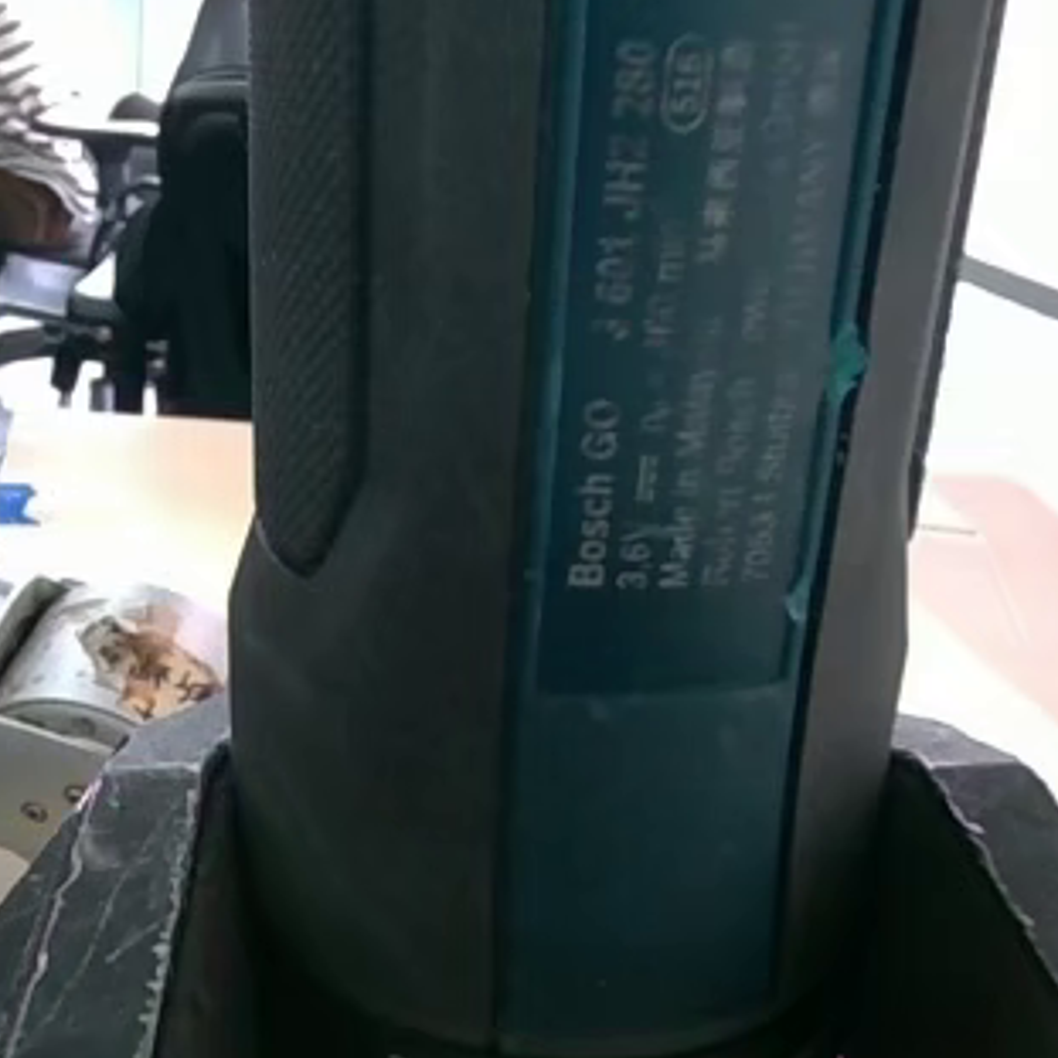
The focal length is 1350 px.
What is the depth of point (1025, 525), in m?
0.764
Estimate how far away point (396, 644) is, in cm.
6.3
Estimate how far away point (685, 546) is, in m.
0.060
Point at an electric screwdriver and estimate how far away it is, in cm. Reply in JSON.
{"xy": [620, 49], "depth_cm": 5.5}
